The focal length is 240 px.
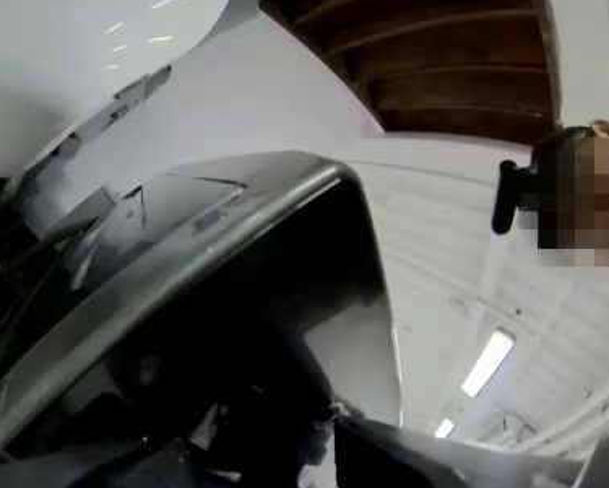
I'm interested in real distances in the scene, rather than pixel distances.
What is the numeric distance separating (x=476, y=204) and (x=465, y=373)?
2087mm

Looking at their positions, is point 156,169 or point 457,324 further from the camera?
point 457,324

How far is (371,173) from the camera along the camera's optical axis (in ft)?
8.265

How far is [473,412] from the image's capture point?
2.711m

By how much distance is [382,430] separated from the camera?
0.066m

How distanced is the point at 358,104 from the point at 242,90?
2.904ft

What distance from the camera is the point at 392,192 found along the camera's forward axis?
244.9cm

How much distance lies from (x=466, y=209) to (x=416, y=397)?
4107mm

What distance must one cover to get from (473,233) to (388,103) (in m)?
1.184

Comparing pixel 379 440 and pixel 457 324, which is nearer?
pixel 379 440

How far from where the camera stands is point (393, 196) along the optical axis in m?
2.446

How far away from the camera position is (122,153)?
1.062m

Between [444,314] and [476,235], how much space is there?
3.853ft

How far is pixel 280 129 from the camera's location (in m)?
1.543

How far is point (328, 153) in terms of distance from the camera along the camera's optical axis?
1.864 metres

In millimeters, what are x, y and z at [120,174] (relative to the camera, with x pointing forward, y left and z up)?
(1093, 937, 417)

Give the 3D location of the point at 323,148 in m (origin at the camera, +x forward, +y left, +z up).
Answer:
(1.815, -0.150, 0.692)

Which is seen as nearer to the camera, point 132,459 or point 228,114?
point 132,459

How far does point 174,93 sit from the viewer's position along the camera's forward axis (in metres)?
1.107

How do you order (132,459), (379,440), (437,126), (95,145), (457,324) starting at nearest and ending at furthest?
(132,459) → (379,440) → (95,145) → (437,126) → (457,324)

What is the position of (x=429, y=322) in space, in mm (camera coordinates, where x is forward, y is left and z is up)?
(2942, -1637, -937)

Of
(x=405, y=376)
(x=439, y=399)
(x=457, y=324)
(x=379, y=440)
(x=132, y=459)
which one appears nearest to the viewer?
(x=132, y=459)

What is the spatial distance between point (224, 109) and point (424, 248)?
2.143 meters
